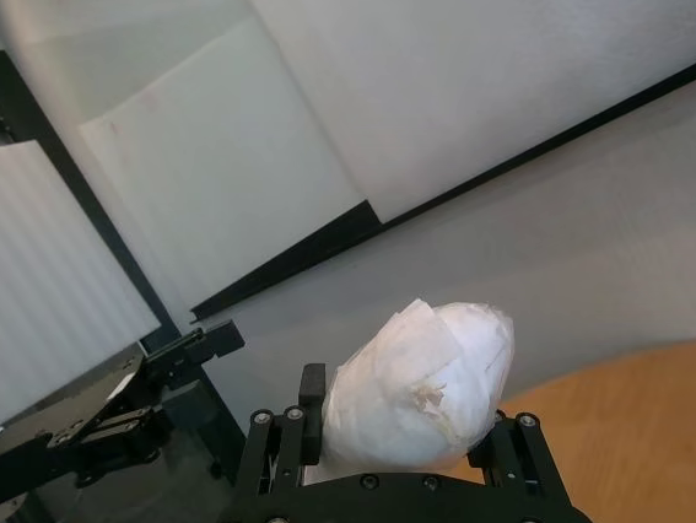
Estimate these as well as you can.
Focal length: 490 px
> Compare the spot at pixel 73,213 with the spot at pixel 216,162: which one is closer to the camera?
Measured from the camera, the closer of the spot at pixel 73,213 and the spot at pixel 216,162 is the spot at pixel 216,162.
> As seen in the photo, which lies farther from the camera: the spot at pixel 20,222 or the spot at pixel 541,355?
Comparing the spot at pixel 20,222 with the spot at pixel 541,355, the object at greater depth is the spot at pixel 20,222.
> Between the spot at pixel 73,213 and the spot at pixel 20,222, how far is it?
The segment joining the spot at pixel 20,222 and the spot at pixel 73,213 has a length of 0.226 m.
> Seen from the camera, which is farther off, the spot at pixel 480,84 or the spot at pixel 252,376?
When the spot at pixel 480,84 and the spot at pixel 252,376 are compared by camera distance, the farther is the spot at pixel 252,376.
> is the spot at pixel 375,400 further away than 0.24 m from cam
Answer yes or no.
No
